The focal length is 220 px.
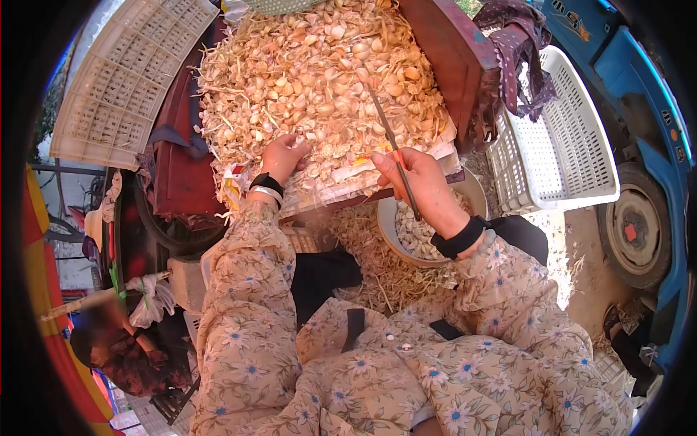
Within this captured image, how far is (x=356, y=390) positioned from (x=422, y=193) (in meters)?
0.221

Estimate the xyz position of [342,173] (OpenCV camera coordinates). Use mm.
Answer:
(-33, -84, 380)

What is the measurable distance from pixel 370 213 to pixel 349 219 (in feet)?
0.236

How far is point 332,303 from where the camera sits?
0.409m

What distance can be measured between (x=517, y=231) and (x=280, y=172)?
15.48 inches

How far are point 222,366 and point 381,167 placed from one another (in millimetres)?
271

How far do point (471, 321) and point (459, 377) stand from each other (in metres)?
0.117

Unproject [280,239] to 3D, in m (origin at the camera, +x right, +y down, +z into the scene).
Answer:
(-0.114, 0.024, 0.298)

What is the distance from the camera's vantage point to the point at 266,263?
0.273 metres

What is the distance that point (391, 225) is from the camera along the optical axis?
0.697 metres

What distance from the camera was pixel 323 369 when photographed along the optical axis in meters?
0.226

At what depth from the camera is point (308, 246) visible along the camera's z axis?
764 mm

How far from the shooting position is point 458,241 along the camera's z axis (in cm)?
24.0

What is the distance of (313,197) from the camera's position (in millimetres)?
401

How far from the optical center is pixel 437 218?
0.798ft

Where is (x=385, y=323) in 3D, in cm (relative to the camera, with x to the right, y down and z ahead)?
(3.9, 16.3, 33.4)

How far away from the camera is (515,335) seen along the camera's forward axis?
0.189 meters

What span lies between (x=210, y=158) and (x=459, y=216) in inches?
20.61
